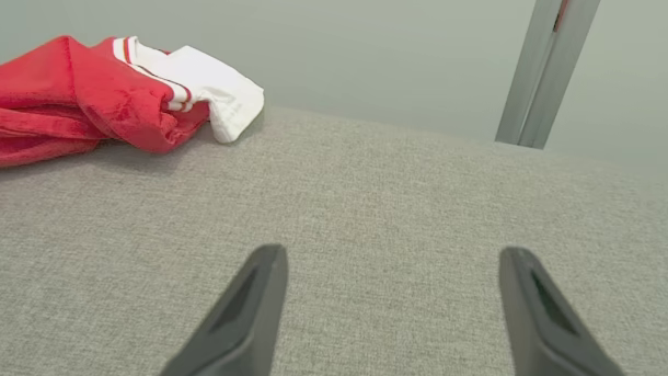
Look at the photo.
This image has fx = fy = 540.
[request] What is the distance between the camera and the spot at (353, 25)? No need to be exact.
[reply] 71 cm
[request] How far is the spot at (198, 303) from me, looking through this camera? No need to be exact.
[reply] 25 cm
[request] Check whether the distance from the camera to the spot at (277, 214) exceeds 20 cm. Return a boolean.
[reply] true
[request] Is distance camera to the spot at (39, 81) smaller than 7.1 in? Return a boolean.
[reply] false
